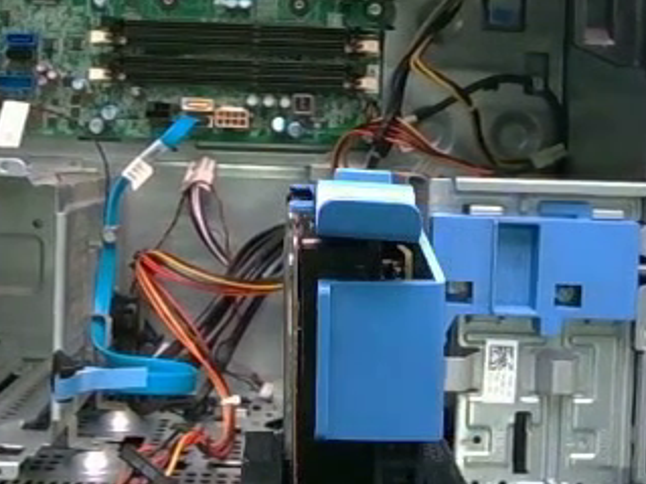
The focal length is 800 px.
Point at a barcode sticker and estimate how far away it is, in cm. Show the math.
Pixel: (499, 353)
Edges: (499, 341), (499, 401)
Size in the image = 401 - 341 = 60 px
Actual size ~ 2.4 cm
Depth = focal length * actual size / size in the image = 800 * 2.4 / 60 = 32.0 cm
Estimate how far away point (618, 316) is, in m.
0.308
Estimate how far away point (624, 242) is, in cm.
30.8
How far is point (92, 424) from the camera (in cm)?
40.5
